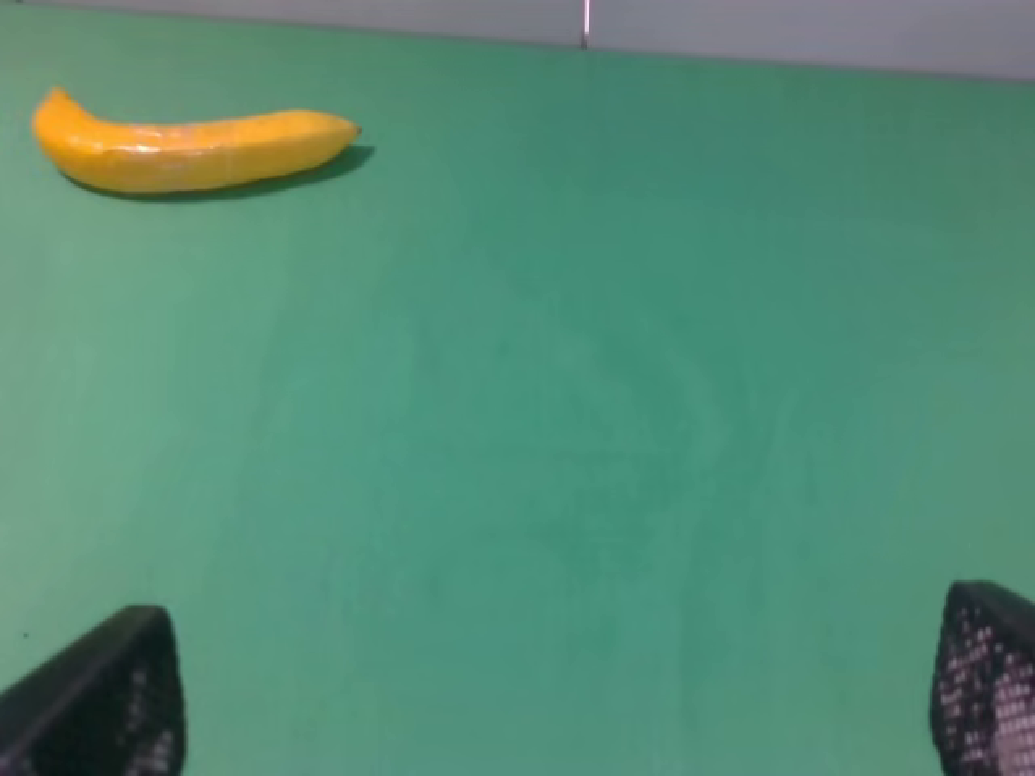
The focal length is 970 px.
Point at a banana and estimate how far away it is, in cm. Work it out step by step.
Pixel: (191, 146)
Edges: (36, 137), (328, 161)
Size in pixels = √((328 − 36)² + (161 − 137)²) = 293 px
Actual size ≈ 16.2 cm
Distance = focal length × actual size ÷ size in pixels = 970 × 16.2 ÷ 293 = 53.6 cm
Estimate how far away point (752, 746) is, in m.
0.349
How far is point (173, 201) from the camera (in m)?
0.562
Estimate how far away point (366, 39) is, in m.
0.677
